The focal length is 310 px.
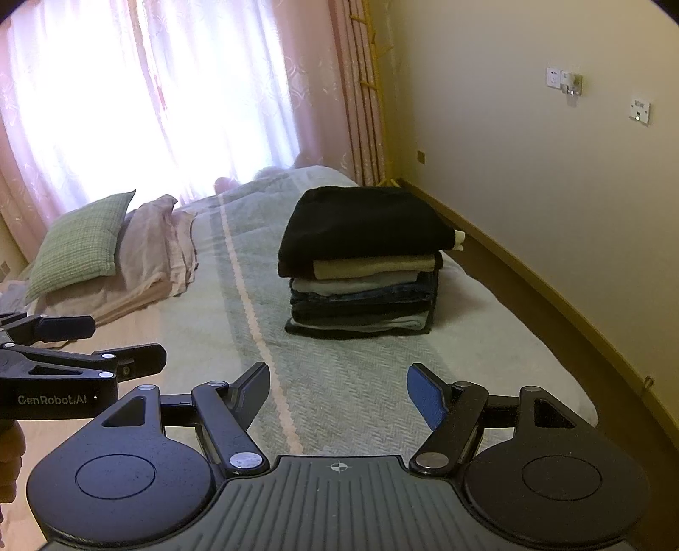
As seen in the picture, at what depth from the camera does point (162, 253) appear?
881 mm

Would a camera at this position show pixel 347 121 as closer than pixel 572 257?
No

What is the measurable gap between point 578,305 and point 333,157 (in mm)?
1608

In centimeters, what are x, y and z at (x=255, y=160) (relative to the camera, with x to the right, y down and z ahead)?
(-46.9, -79.2, 170.9)

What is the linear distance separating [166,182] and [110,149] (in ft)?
1.387

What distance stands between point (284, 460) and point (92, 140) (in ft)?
6.538

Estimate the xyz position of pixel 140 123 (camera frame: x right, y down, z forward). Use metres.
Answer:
(-1.062, -0.936, 1.294)

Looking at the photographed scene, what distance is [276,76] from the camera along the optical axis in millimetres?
1438

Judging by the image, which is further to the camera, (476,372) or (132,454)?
(476,372)

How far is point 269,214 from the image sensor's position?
1.102 meters

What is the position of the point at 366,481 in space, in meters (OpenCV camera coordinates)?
(0.006, 0.035, 0.051)

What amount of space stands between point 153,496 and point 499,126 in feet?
5.045

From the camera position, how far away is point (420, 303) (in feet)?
1.614

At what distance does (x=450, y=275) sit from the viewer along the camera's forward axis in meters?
0.628

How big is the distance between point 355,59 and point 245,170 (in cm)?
95.6

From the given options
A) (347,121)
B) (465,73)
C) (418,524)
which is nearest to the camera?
(418,524)

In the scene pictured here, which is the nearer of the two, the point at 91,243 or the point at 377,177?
the point at 91,243

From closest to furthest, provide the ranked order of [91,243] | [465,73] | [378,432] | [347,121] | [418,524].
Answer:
1. [418,524]
2. [378,432]
3. [91,243]
4. [465,73]
5. [347,121]

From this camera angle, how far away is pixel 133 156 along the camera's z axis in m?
1.386

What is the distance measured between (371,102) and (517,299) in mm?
1428

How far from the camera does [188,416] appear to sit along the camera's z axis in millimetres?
78

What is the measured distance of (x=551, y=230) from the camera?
3.609 feet

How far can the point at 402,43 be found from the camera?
1.361m
